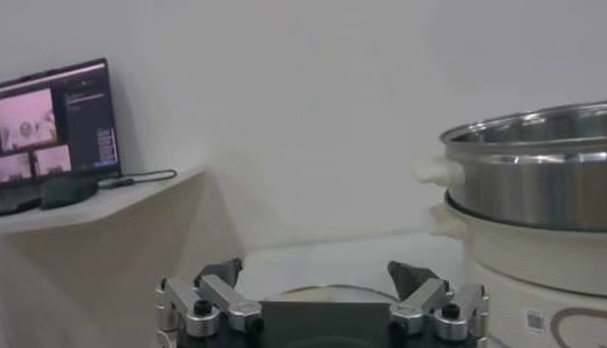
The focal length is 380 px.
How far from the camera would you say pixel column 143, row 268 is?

89.6 centimetres.

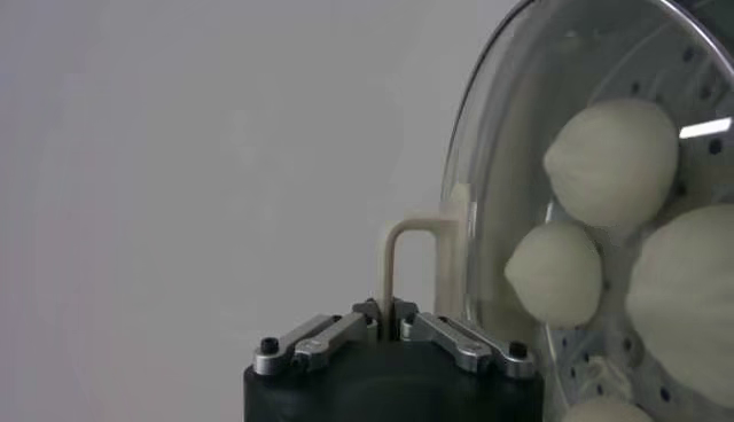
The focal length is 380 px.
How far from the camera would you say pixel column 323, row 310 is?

51.3 centimetres.

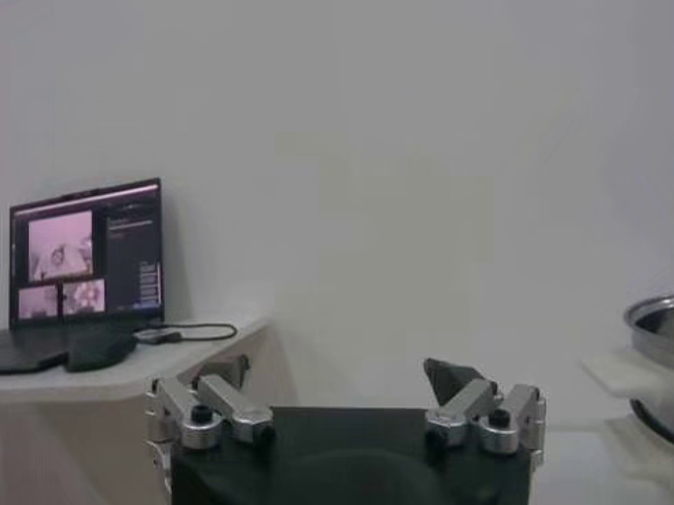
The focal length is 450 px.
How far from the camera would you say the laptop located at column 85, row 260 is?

81.0 centimetres.

